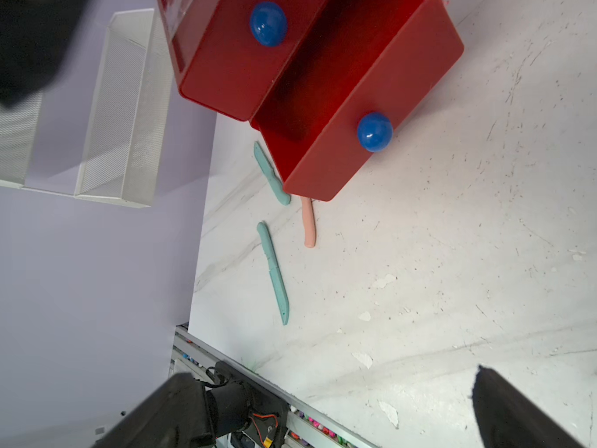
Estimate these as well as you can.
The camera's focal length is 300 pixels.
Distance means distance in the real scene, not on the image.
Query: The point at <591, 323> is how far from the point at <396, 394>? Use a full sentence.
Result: The segment joining the point at <396, 394> and the point at <591, 323> has a length of 7.5 in.
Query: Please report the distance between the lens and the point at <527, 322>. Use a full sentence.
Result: The point at <527, 322> has a depth from the camera of 9.3 in.
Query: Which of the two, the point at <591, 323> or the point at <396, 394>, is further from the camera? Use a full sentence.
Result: From the camera's viewpoint, the farther of the point at <591, 323> and the point at <396, 394> is the point at <396, 394>.
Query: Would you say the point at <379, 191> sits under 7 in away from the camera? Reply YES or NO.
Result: NO
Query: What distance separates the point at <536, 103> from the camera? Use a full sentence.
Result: Measured from the camera, the point at <536, 103> is 9.8 in away.
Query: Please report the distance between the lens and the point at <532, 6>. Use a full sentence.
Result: Judging by eye, the point at <532, 6> is 10.3 in from the camera.
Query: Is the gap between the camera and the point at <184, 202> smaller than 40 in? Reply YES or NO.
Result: YES
